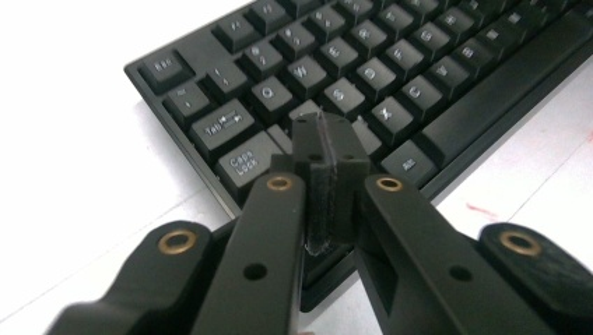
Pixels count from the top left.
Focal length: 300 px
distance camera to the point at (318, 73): 0.132 metres
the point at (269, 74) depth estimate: 0.134 metres
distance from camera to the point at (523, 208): 0.127 metres
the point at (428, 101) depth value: 0.129 metres
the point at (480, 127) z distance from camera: 0.124 metres
